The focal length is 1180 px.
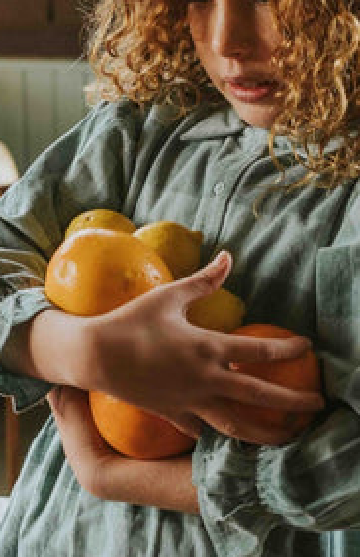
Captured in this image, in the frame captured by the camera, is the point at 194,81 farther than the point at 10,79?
No

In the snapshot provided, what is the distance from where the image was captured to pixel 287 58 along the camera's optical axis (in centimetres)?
82

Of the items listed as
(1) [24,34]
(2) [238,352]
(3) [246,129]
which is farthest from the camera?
(1) [24,34]

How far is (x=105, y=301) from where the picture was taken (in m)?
0.80

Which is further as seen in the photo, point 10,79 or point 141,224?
point 10,79

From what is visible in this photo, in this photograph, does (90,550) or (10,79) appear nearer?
(90,550)

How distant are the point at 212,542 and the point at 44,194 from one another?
1.03 feet

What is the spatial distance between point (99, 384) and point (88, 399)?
12 cm

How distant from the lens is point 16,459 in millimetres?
2512

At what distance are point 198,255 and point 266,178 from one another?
0.26ft

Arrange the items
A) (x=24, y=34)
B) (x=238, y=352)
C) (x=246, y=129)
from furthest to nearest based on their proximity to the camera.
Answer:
1. (x=24, y=34)
2. (x=246, y=129)
3. (x=238, y=352)

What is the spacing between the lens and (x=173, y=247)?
0.85 m

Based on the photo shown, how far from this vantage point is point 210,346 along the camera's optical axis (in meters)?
0.76

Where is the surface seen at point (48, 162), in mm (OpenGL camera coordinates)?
(-109, 95, -991)

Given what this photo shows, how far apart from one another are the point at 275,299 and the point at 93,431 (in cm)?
17

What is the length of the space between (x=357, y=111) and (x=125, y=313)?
0.74 feet

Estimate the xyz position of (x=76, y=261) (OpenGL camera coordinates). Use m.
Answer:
(-0.07, 0.01, -0.81)

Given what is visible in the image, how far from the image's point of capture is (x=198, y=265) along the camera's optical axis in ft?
2.89

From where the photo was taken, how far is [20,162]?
3.10m

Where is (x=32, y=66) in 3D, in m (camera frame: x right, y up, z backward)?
(-0.37, 0.53, -3.04)

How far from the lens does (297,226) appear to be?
0.86 m

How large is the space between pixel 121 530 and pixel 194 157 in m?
0.30

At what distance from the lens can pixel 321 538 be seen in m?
0.90
